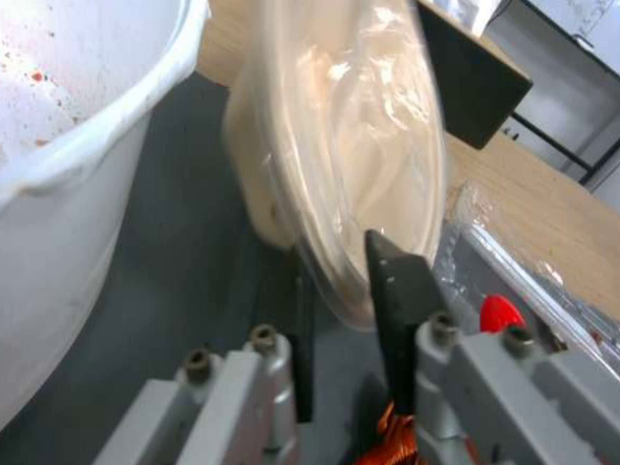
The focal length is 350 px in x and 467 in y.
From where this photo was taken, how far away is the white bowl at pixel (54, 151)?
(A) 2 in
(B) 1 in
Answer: (A) 2 in
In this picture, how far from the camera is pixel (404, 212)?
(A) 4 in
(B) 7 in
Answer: (B) 7 in
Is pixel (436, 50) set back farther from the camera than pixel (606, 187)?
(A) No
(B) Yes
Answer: (A) No
